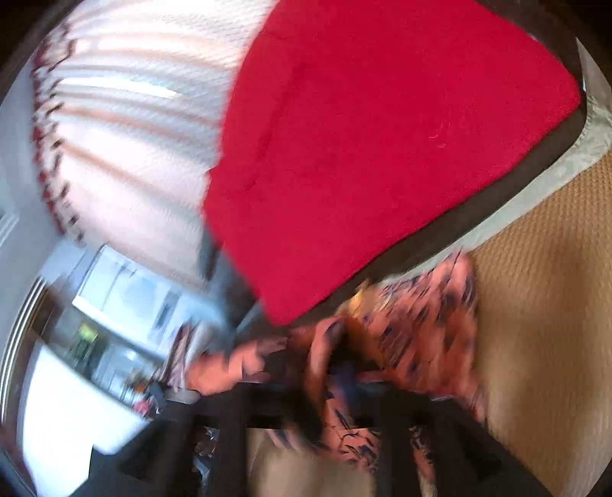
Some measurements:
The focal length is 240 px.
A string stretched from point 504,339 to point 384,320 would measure 15 centimeters.
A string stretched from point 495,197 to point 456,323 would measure 15 centimeters.
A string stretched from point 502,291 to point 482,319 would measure 3 centimeters.
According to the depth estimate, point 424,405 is 6 centimeters from the camera.
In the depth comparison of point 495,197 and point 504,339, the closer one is point 504,339.
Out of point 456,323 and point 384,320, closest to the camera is point 456,323.
